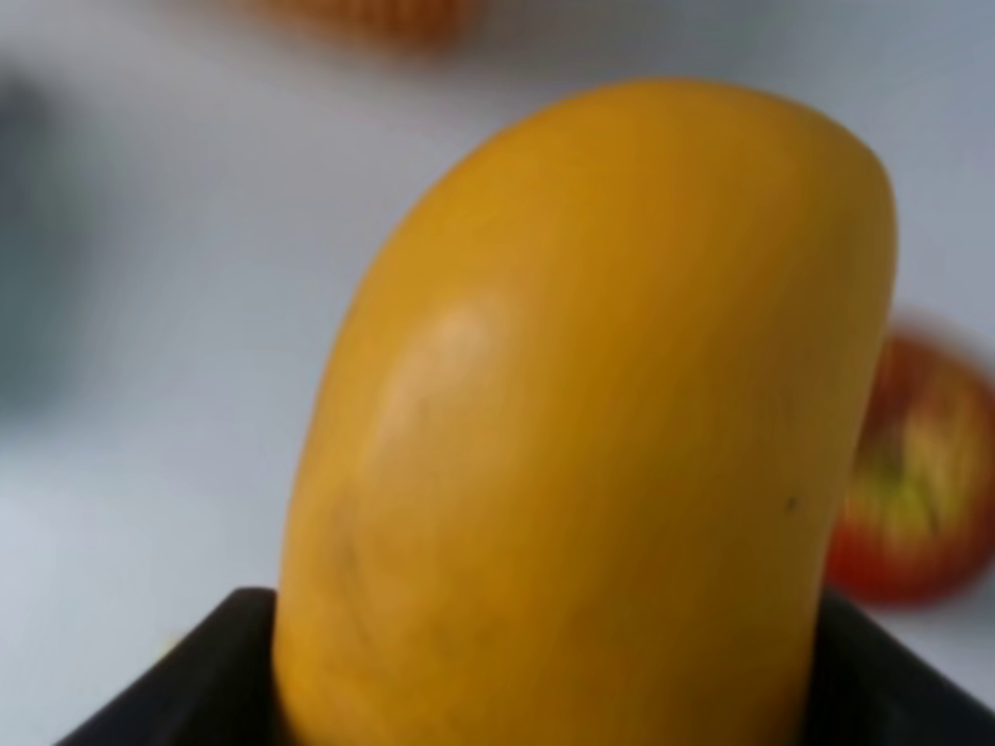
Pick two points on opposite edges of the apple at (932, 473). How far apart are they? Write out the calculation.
Real size ≈ 6.5 cm
Edges: (897, 603), (964, 356)
Apparent size = √((964 − 897)² + (603 − 356)²) = 256 px
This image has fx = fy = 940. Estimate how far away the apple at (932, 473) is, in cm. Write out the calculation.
Distance = focal length × real size / apparent size = 940 × 6.5 / 256 = 23.9 cm
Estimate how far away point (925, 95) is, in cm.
31.7
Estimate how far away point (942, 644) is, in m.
0.308
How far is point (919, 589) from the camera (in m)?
0.244
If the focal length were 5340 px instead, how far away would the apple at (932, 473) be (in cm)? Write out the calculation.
Distance = focal length × real size / apparent size = 5340 × 6.5 / 256 = 135.6 cm
